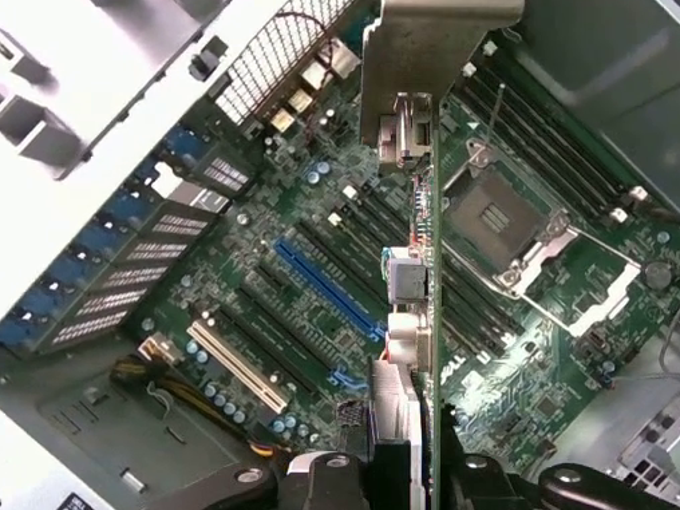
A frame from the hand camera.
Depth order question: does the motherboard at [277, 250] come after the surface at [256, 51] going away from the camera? yes
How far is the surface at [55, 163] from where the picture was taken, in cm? around 39.1 cm
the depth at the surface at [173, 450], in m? around 0.307 m
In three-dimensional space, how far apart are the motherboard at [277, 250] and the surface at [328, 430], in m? around 0.132 m
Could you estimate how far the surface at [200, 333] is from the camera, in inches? around 14.3 in
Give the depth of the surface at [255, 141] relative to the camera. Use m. around 0.359 m
